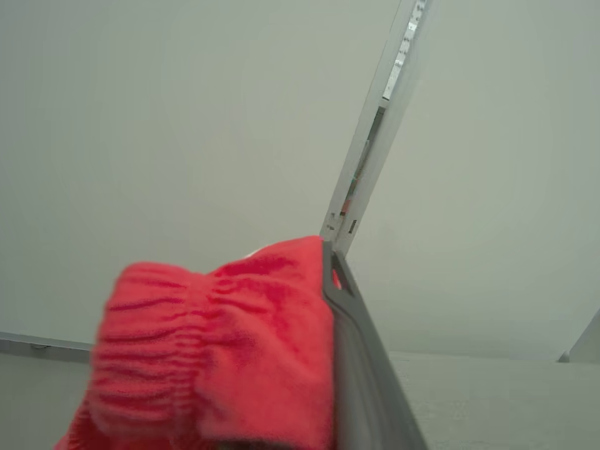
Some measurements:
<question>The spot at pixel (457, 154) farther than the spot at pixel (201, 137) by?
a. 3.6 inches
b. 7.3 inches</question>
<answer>a</answer>
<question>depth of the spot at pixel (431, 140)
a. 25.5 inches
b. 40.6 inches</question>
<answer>a</answer>
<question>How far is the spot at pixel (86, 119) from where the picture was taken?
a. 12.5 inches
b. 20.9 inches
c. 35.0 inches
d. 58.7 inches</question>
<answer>b</answer>
